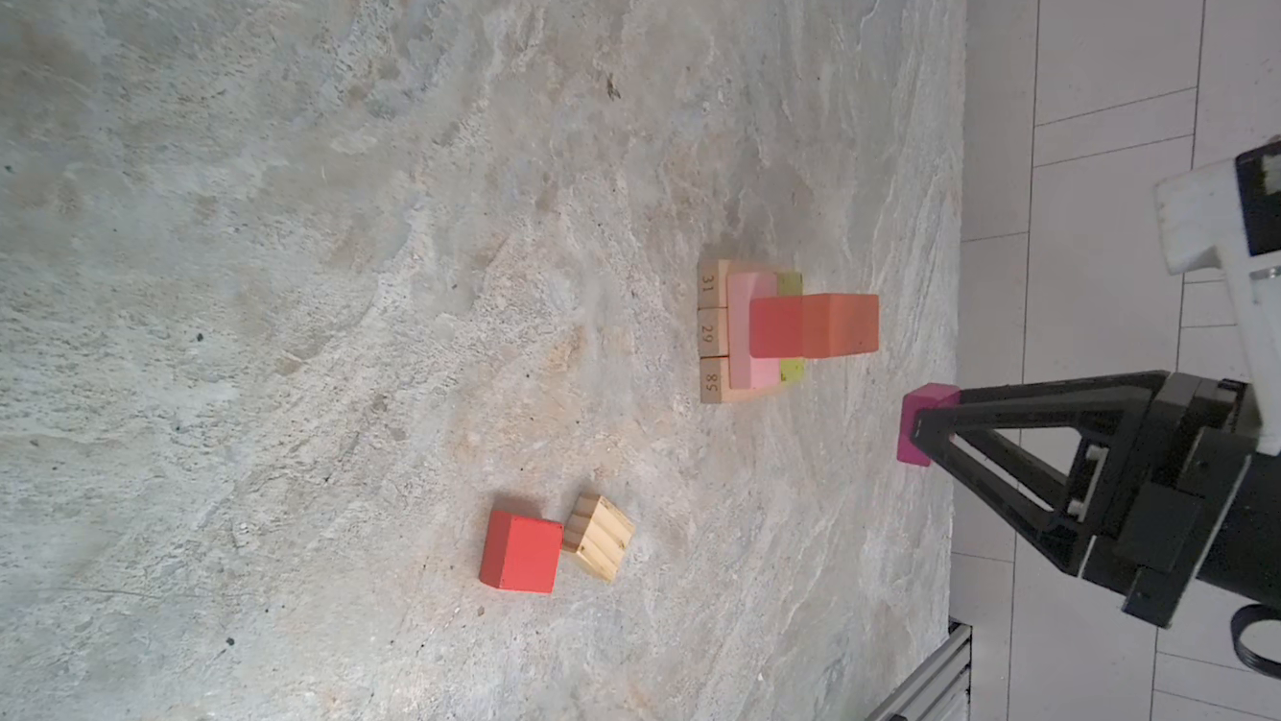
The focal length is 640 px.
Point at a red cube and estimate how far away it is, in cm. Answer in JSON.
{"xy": [519, 540], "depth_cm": 27.2}
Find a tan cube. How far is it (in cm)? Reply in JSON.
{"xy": [596, 537], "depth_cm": 30.5}
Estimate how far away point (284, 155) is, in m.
0.211
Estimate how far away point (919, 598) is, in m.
0.654
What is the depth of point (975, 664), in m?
0.771
